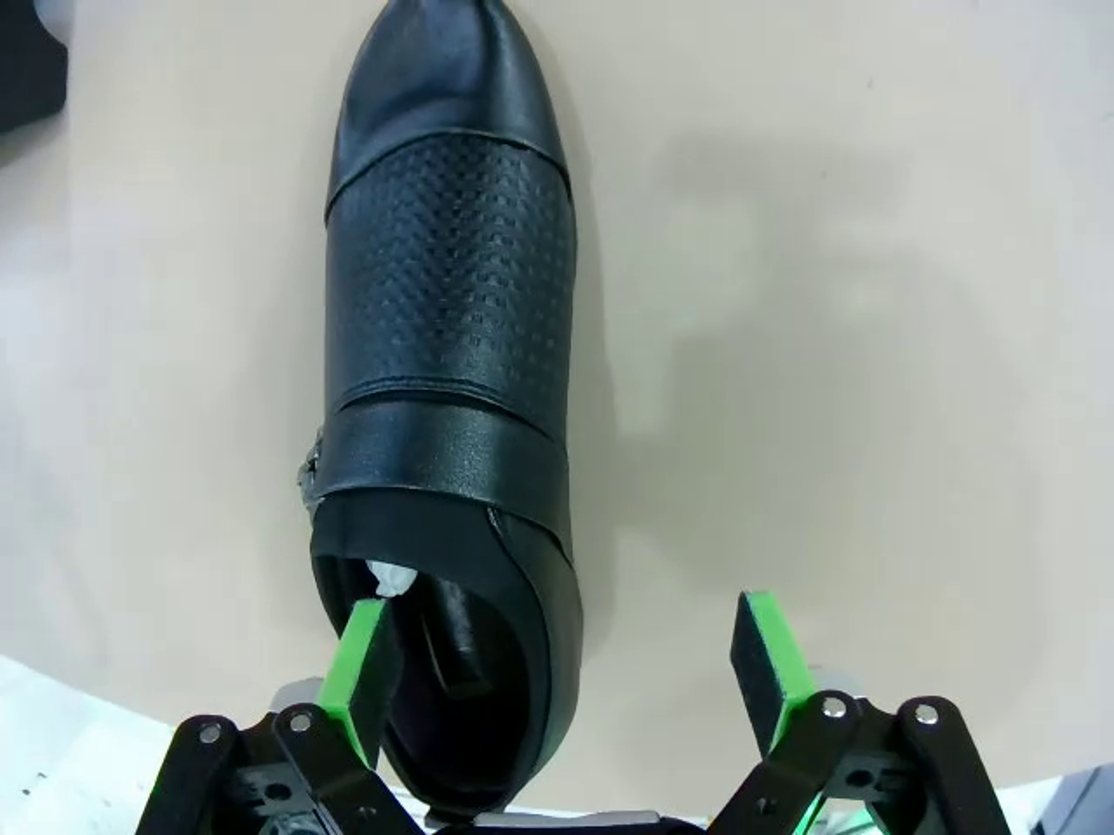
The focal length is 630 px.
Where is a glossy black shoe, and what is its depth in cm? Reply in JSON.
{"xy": [442, 461], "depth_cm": 14.7}
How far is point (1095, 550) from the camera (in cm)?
20.2
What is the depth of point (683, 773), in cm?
27.2
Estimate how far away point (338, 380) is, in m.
0.167
